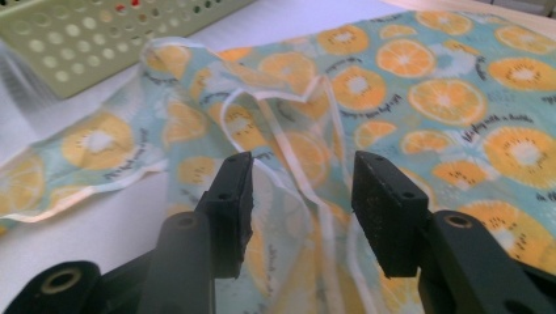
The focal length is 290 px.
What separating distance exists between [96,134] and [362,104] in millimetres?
203

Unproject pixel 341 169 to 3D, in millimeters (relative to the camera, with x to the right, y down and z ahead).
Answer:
(41, 7, 179)

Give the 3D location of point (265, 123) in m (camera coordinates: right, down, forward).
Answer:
(-0.008, -0.024, 0.204)

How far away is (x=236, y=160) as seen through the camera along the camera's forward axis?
0.100m

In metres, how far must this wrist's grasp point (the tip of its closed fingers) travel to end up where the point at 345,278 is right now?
0.061

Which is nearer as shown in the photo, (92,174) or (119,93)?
(92,174)

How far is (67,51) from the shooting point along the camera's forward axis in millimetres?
248

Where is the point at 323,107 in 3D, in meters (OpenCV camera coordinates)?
(0.036, -0.039, 0.221)

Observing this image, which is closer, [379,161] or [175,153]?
[379,161]

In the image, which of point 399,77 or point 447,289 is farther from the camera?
point 399,77

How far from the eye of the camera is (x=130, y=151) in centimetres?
21.1

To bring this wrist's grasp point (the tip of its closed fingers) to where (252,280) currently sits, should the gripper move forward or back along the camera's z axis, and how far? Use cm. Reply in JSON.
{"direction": "forward", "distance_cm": 3.1}

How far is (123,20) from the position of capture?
0.263 meters

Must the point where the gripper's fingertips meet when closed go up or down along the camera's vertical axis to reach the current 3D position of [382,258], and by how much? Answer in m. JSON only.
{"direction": "down", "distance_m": 0.020}

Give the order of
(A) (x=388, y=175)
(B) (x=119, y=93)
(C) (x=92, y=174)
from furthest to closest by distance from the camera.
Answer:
(B) (x=119, y=93) > (C) (x=92, y=174) > (A) (x=388, y=175)

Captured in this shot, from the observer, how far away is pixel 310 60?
0.829 feet

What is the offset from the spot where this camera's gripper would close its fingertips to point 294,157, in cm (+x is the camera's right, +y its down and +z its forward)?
(0.2, -0.8, 7.4)

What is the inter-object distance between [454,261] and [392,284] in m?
0.087

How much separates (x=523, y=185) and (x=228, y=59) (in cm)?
24.2

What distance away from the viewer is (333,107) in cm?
22.0

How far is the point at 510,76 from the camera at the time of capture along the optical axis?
21.7cm

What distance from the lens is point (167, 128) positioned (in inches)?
8.49

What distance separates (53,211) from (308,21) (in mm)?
285

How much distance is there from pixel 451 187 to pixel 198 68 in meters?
0.189

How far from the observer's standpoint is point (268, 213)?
16.2 cm

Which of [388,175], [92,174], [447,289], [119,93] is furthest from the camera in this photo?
[119,93]

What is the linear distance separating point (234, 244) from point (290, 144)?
0.408 feet
